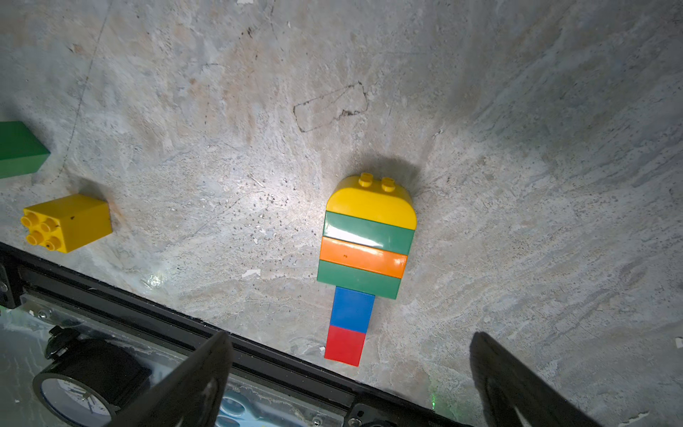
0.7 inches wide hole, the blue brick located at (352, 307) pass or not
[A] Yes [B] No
B
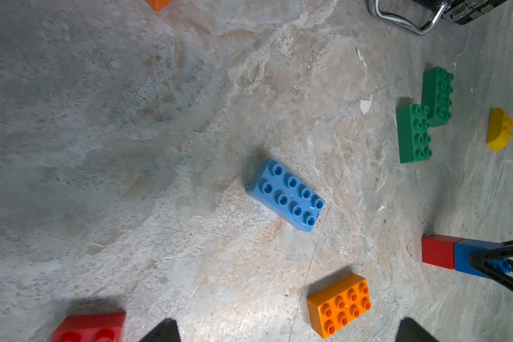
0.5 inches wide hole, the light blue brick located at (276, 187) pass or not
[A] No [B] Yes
A
